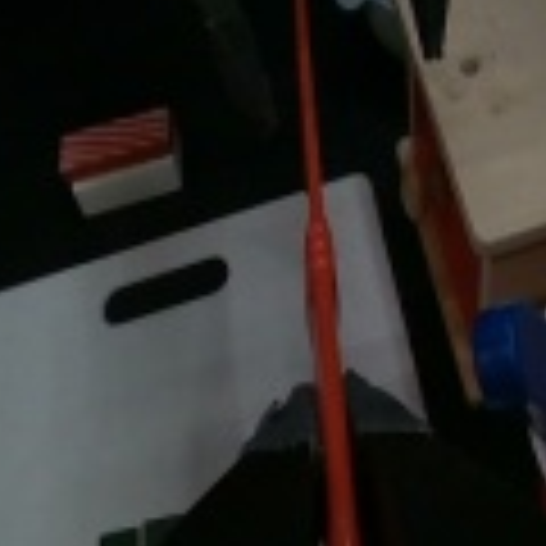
Pixel (361, 402) appears at a camera distance of 12.3 cm.
Measured from the camera, pixel (29, 516) is 39.6 cm away.
When pixel (125, 316) and pixel (389, 534) are compared by camera distance, the farther is pixel (125, 316).
The depth at pixel (357, 470) is 11.2 cm.
distance from pixel (129, 252) to pixel (29, 516) is roughly 14.2 cm
Along the camera's viewing axis, pixel (129, 252) is 47.2 cm out.
The z-distance from the camera to pixel (15, 389) is 43.8 cm.
